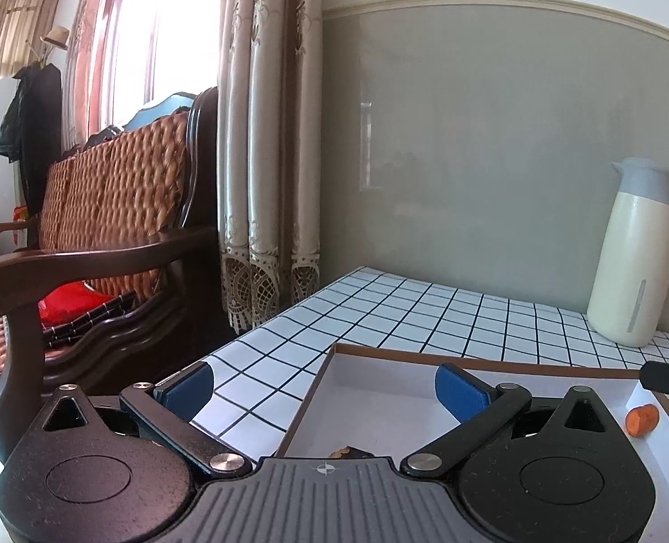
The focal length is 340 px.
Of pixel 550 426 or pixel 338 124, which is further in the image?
pixel 338 124

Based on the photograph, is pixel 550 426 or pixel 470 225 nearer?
pixel 550 426

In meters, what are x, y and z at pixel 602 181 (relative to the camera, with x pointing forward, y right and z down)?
(0.421, 0.453, -0.157)

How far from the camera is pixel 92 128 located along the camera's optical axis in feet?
4.397

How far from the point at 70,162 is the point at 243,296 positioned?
1.326 meters

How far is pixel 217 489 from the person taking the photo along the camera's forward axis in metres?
0.050

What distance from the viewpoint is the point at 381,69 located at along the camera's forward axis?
0.569 meters

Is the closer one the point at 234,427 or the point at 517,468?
the point at 517,468

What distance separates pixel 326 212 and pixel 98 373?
569 mm

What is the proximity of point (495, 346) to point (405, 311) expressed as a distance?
0.142 meters

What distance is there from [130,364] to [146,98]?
110.6 centimetres

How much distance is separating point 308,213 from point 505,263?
0.378 meters

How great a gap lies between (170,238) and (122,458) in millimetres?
636

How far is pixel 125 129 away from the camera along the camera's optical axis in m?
0.924

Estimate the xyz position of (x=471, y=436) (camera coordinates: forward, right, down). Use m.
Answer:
(0.068, 0.033, 0.039)

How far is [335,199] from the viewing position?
0.688 metres

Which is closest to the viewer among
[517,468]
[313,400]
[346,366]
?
[517,468]

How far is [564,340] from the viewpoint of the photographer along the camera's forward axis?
1.281 ft

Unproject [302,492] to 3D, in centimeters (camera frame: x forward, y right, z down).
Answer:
(5.1, -0.6, 4.0)

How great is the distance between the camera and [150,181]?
72.9cm

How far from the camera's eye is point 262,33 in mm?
501

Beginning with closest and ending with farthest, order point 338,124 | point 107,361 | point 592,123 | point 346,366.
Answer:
1. point 346,366
2. point 592,123
3. point 107,361
4. point 338,124

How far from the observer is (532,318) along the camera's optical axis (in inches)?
17.91
